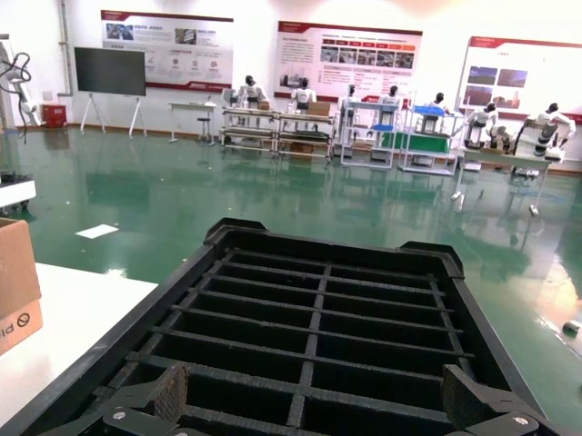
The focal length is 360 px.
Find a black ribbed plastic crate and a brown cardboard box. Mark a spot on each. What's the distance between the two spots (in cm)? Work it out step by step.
Black ribbed plastic crate: pixel (302, 336), depth ≈ 34.8 cm
Brown cardboard box: pixel (21, 318), depth ≈ 47.5 cm
Difference across the image ≈ 37.6 cm
Depth difference = 47.5 − 34.8 = 12.7 cm
Total distance = √(difference across the image² + depth difference²) = √(37.6² + 12.7²) = 39.7 cm
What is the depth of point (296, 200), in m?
3.777
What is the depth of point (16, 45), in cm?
537.4
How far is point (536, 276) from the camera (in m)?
2.602
